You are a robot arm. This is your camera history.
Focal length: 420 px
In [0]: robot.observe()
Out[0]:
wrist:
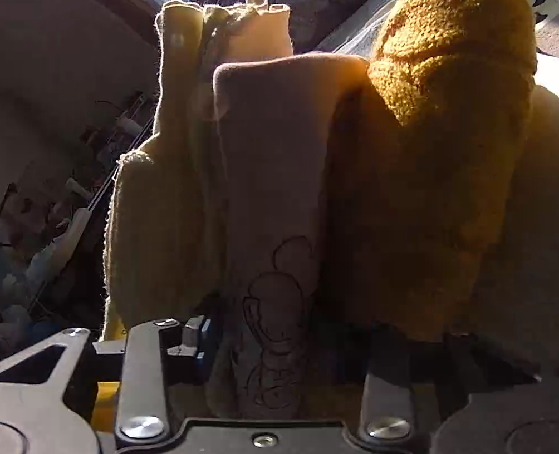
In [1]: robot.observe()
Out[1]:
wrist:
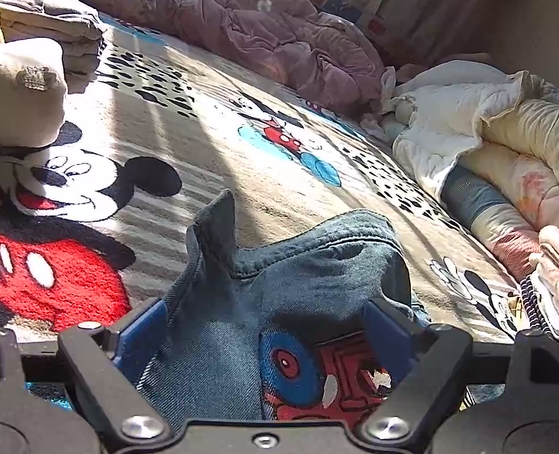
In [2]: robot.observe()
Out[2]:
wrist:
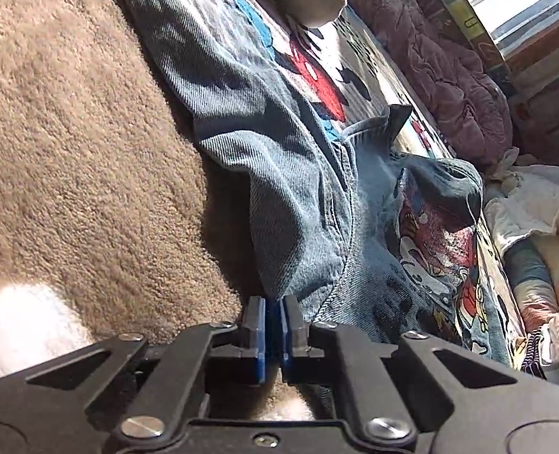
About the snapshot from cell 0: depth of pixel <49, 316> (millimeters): 1015
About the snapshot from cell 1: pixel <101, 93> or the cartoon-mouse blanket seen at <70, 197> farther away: pixel <101, 93>
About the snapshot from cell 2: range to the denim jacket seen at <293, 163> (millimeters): 200
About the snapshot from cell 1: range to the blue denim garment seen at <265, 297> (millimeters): 257
